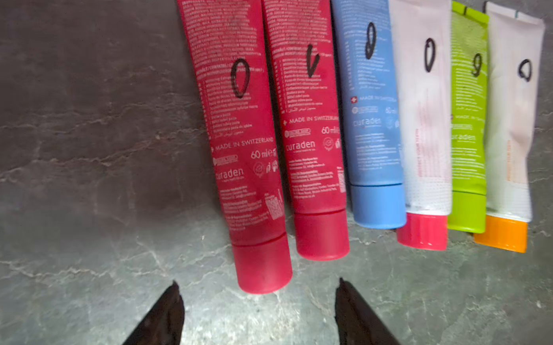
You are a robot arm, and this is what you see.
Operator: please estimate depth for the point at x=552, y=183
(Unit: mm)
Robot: 245 mm.
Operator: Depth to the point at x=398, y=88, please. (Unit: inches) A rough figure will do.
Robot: 7 in.
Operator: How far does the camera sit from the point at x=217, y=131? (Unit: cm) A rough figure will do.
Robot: 13 cm.
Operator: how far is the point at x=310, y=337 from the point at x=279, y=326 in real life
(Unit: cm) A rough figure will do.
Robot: 2 cm.
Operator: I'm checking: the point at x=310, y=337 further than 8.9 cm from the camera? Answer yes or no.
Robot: Yes.
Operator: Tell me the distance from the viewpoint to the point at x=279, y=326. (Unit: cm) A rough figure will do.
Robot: 16 cm.
